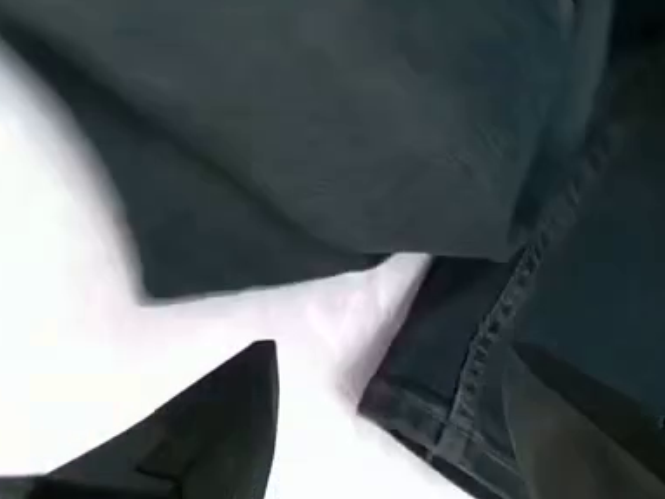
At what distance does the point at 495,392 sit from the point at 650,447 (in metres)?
0.174

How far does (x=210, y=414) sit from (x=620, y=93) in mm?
239

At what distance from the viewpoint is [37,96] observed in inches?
9.78

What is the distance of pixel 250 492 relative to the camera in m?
0.084

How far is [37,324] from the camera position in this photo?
0.250 meters

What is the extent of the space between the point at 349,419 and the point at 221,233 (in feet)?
0.353

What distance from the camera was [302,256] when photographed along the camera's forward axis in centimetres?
25.4

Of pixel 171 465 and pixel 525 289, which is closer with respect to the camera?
pixel 171 465

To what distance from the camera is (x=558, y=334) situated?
0.762ft

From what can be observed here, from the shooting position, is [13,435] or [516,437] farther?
[13,435]

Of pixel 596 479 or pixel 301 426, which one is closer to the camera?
pixel 596 479

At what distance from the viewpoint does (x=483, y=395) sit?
23.3 cm

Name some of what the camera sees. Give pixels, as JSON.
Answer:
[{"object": "trouser hem", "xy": [448, 445]}]

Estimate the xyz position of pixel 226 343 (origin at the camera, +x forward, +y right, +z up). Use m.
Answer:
(0.261, -0.049, -0.044)

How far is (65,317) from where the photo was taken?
25.1cm

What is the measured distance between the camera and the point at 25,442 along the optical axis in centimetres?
24.9

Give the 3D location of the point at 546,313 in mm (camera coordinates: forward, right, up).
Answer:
(233, 89, -27)

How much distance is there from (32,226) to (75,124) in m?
0.049
